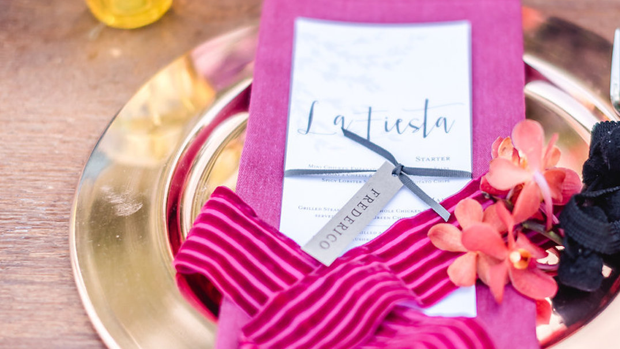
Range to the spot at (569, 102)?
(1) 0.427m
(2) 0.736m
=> (2) 0.736m
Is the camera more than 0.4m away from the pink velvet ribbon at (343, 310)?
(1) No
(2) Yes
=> (2) Yes
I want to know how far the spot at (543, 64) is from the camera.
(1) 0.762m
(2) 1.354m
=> (1) 0.762m
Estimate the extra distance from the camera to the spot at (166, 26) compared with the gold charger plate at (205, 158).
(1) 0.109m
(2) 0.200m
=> (1) 0.109m
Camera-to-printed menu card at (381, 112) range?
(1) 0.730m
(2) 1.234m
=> (1) 0.730m
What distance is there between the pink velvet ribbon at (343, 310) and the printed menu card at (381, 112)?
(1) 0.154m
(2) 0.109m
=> (1) 0.154m
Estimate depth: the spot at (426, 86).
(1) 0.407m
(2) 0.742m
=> (2) 0.742m
